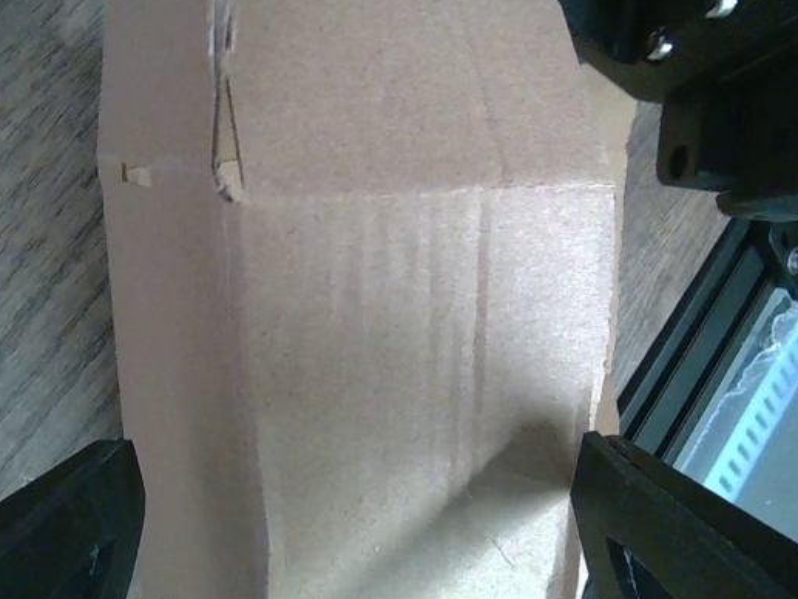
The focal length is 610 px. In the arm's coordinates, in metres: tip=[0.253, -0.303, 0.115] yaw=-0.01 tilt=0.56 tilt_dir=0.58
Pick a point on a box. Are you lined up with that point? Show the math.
Box: pixel (357, 167)
Where the gripper would land: (358, 474)
Gap right in the picture ≈ -0.006 m
Gap up in the picture ≈ 0.048 m
Picture right, in the arm's axes = (cos(yaw), sin(yaw)) = (cos(-0.01), sin(-0.01)) = (1.000, -0.010)
Picture up, in the arm's axes = (-sin(yaw), cos(yaw)) = (0.010, 1.000)
Move = gap right × picture right + gap up × picture up = -0.006 × (1.000, -0.010) + 0.048 × (0.010, 1.000) = (-0.006, 0.048) m
New position = tip + move = (0.253, -0.303) + (-0.006, 0.048) = (0.247, -0.255) m
Distance to move = √((-0.006)² + 0.048²) = 0.048 m
Lined up (within 0.02 m)? 0.048 ≥ 0.02, so no
